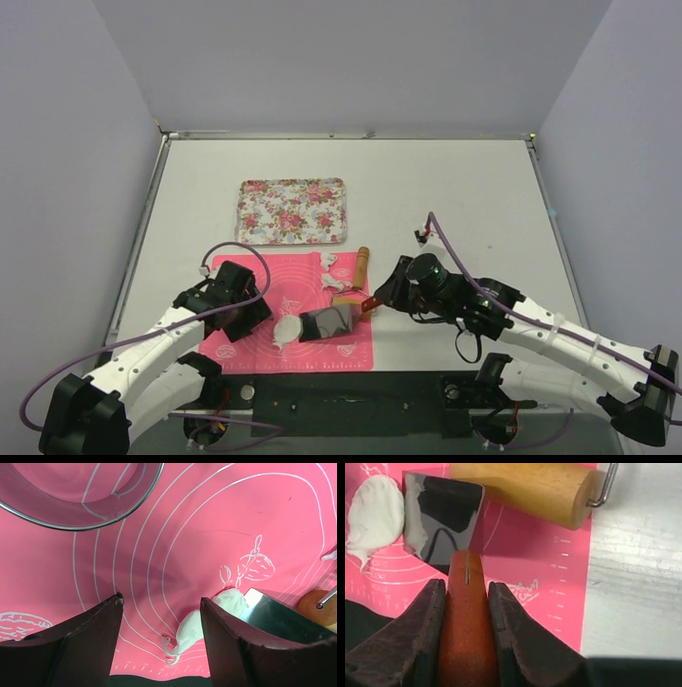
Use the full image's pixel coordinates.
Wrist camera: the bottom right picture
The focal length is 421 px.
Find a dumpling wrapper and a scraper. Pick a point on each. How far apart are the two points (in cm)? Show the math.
Dumpling wrapper: pixel (376, 513), depth ≈ 38.3 cm
Scraper: pixel (444, 520), depth ≈ 27.6 cm
Gap across the image ≈ 7.1 cm
Depth gap = 38.3 - 27.6 = 10.7 cm
Total distance = √(gap across the image² + depth gap²) = √(7.1² + 10.7²) = 12.8 cm
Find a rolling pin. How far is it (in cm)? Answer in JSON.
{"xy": [523, 481], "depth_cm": 25.8}
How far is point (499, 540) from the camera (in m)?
0.323
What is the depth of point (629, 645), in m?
0.281
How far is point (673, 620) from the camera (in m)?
0.262
